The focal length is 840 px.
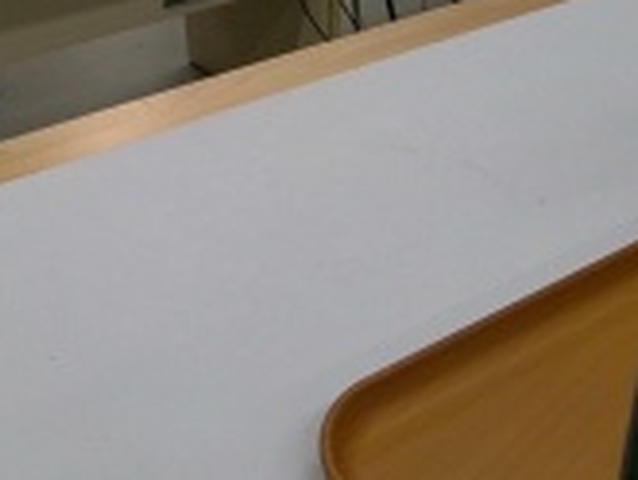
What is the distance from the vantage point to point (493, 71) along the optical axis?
0.49m

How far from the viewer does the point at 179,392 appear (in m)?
0.26

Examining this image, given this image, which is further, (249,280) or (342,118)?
(342,118)

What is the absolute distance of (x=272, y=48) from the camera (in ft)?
6.15

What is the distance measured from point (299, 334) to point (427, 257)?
6.7cm

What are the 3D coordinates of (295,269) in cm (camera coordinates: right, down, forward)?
(-1.0, 1.1, 32.3)

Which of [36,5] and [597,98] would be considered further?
[36,5]

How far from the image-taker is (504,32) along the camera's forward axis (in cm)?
54.5

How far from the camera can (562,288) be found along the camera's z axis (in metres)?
0.29

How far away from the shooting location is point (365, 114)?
447mm

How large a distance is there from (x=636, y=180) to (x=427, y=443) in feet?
0.62

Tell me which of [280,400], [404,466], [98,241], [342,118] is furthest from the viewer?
[342,118]

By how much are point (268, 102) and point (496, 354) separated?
9.26 inches

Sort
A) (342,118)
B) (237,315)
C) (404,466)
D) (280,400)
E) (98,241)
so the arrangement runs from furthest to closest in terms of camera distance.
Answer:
(342,118) → (98,241) → (237,315) → (280,400) → (404,466)

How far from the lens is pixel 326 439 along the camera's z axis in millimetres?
227

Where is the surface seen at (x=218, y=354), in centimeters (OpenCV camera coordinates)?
(-3.4, 3.8, 27.9)

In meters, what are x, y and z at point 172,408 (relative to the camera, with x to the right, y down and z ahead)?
(-0.046, 0.052, 0.255)

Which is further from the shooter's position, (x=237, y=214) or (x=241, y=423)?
(x=237, y=214)

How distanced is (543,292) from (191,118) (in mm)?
269

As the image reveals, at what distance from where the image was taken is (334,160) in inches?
15.80

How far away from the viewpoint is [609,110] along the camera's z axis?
0.44 meters

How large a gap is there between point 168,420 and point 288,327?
0.195 ft

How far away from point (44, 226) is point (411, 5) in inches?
65.11
